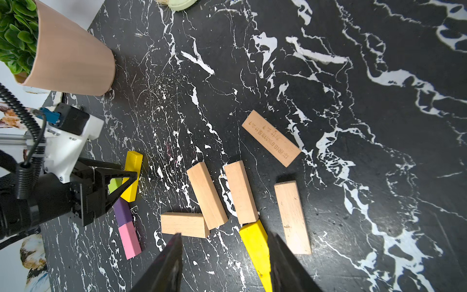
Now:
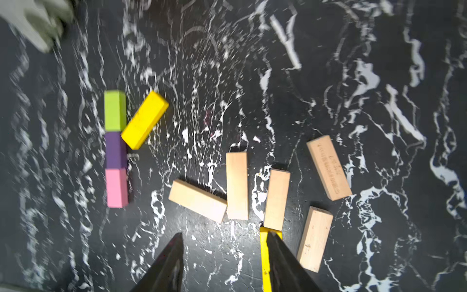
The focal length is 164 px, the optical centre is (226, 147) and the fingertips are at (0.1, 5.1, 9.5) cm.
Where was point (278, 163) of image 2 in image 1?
[232, 157]
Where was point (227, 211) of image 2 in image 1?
[206, 223]
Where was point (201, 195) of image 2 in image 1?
[183, 217]
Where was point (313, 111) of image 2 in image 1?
[238, 97]
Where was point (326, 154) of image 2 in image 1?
[259, 127]
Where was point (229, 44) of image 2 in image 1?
[163, 88]
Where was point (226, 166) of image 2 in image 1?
[190, 182]
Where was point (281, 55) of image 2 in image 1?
[198, 72]
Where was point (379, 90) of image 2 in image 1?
[281, 47]
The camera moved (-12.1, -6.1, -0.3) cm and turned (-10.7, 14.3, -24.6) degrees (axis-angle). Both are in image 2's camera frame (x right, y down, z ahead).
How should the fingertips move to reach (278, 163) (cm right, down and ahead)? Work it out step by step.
In image 1: (232, 157)
Lens distortion: small
With the camera's turn undone = (232, 157) rotated by (10.7, -14.3, 24.6) degrees = (193, 120)
Disparity in x = 193 - 278 = -85 px
Pixels from centre = 193 - 226 = -33 px
Depth = (focal length * move right - pixels from centre * move ahead) / disparity = (164 * (-12.1) - (-33) * (-0.3)) / (-85) = (-1984.4 - 9.9) / (-85) = -1994.3 / (-85) = 23.5 cm
Right of the camera ≈ 7.5 cm
Down from the camera ≈ 2.1 cm
Offset = (right, down, depth) - fingertips = (7.5, 2.1, 23.5) - (0.1, 5.1, 9.5) = (7.4, -3.0, 14.0) cm
Would the fingertips close on that exact spot? no
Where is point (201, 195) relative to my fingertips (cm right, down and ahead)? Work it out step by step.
In image 1: (183, 217)
Lens distortion: small
With the camera's turn undone = (183, 217) rotated by (10.7, -14.3, 24.6) degrees = (118, 156)
Disparity in x = 118 - 201 = -83 px
Pixels from centre = 118 - 226 = -108 px
Depth = (focal length * move right - pixels from centre * move ahead) / disparity = (164 * (-12.1) - (-108) * (-0.3)) / (-83) = (-1984.4 - 32.4) / (-83) = -2016.8 / (-83) = 24.3 cm
Right of the camera ≈ -3.7 cm
Down from the camera ≈ 6.6 cm
Offset = (right, down, depth) - fingertips = (-3.7, 6.6, 24.3) - (0.1, 5.1, 9.5) = (-3.8, 1.5, 14.8) cm
Would the fingertips close on that exact spot? no
